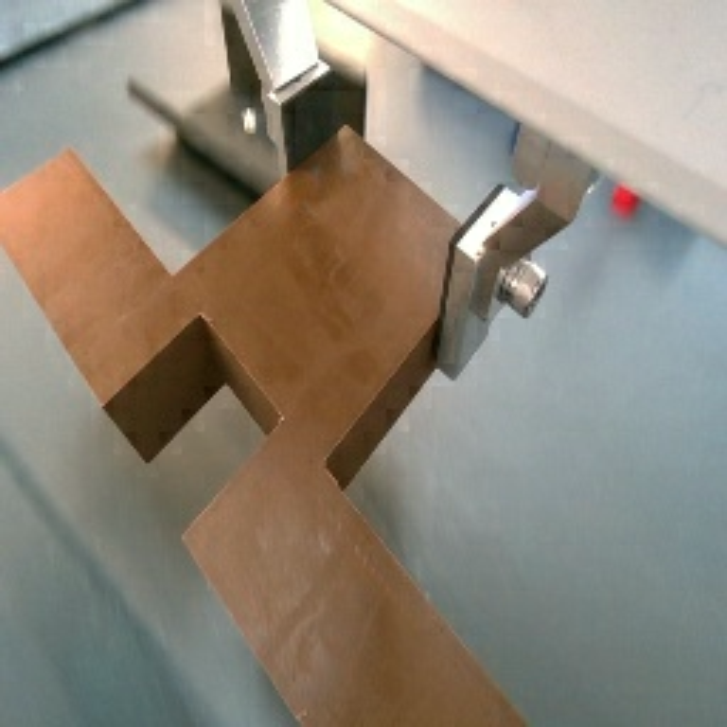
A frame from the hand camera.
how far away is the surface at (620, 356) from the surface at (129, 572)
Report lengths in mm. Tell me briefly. Approximately 248mm.
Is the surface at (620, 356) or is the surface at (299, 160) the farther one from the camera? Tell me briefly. That would be the surface at (620, 356).
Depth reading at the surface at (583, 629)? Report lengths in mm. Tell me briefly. It's roughly 172mm from the lens.
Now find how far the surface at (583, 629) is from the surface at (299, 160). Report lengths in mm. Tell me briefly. Straight line: 171mm.
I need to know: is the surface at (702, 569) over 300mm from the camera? no
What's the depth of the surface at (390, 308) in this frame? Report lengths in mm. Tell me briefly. That's 128mm.
